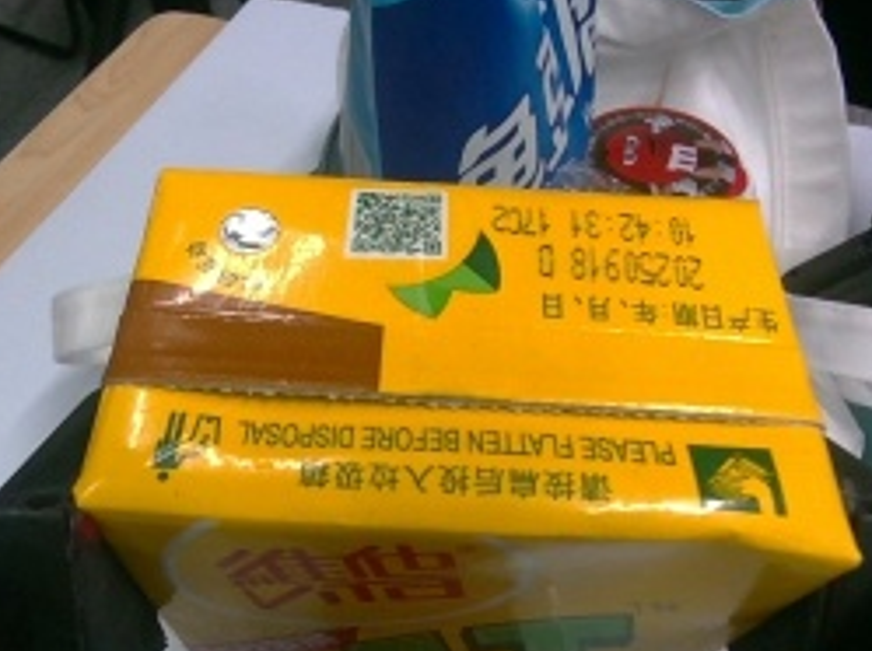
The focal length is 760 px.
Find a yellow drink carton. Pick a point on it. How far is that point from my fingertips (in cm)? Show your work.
Where the fingertips would meet: pixel (415, 450), depth ≈ 11.4 cm
Yellow drink carton: pixel (457, 484), depth ≈ 6.4 cm
Ahead = object depth - fingertip depth = 6.4 - 11.4 = -5.0 cm
Right of the fingertips ≈ -0.1 cm
Down from the fingertips ≈ 0.0 cm
Total distance = √(ahead² + right² + down²) = √((-5.0)² + (-0.1)² + 0.0²) = 5.0 cm
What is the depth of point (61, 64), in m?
1.544
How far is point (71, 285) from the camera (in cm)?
38.0
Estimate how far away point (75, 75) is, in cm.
152.2
